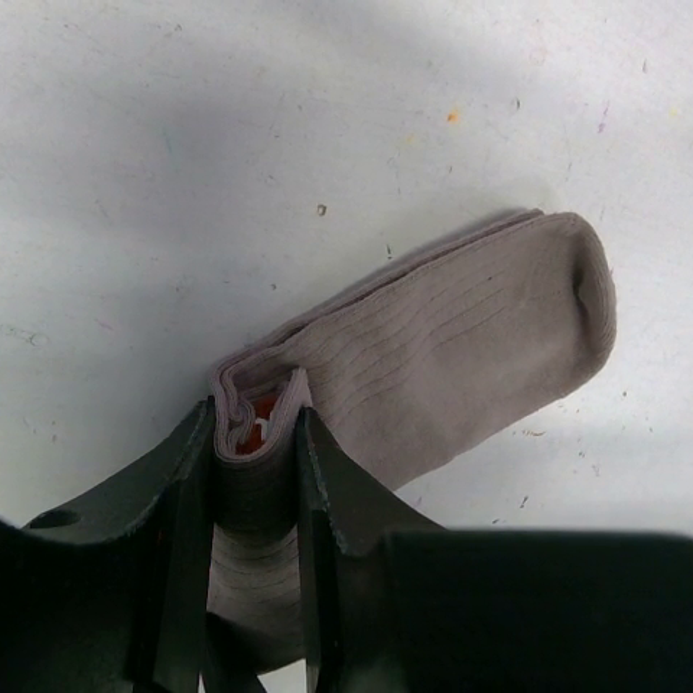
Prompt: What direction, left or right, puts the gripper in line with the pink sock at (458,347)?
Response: Right

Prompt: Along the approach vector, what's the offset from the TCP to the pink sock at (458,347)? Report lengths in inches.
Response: About 1.5 in

